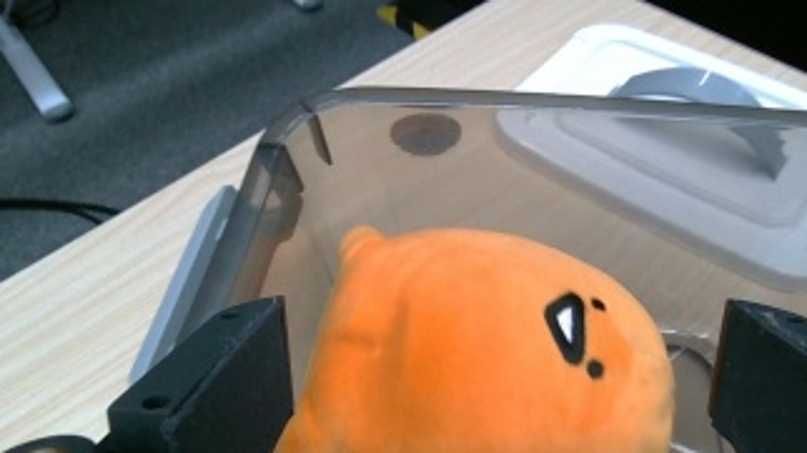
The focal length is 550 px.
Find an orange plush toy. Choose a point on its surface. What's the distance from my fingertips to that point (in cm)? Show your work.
Where the fingertips would meet: pixel (500, 336), depth ≈ 11.4 cm
Orange plush toy: pixel (477, 431), depth ≈ 16.4 cm
Forward = object depth - fingertip depth = 16.4 - 11.4 = 5.0 cm
Right of the fingertips ≈ -0.2 cm
Down from the fingertips ≈ 3.2 cm
Total distance = √(forward² + right² + down²) = √(5.0² + (-0.2)² + 3.2²) = 5.9 cm
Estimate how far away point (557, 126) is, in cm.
21.1
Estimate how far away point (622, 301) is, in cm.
19.3
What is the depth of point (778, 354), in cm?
8.0
